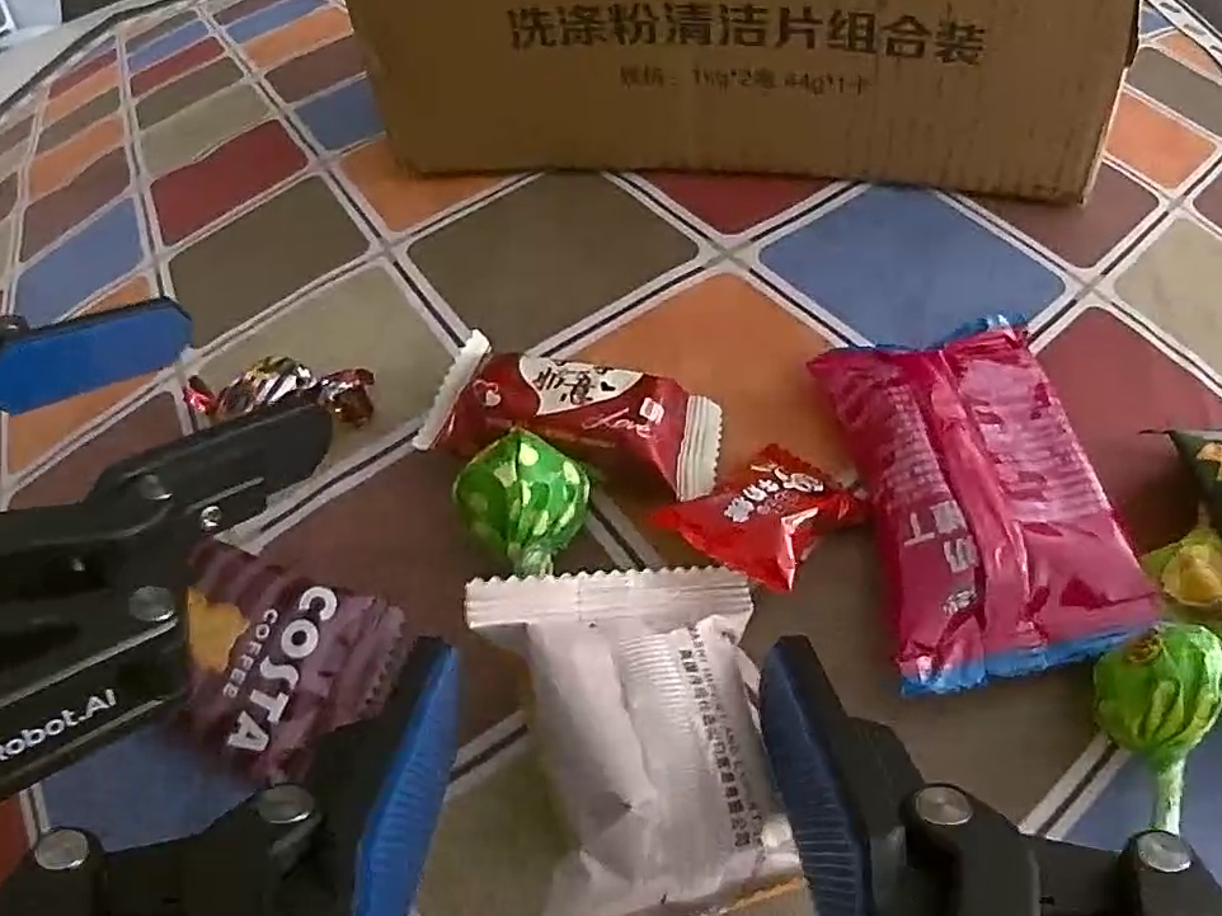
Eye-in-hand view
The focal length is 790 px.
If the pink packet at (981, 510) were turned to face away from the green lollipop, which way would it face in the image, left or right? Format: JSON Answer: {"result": "right"}
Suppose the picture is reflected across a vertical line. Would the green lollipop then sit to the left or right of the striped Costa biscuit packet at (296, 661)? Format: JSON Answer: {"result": "left"}
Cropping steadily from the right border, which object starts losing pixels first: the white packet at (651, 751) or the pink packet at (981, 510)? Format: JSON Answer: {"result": "the pink packet"}
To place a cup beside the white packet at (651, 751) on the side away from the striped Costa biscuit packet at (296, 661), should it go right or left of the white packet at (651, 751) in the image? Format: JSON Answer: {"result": "right"}
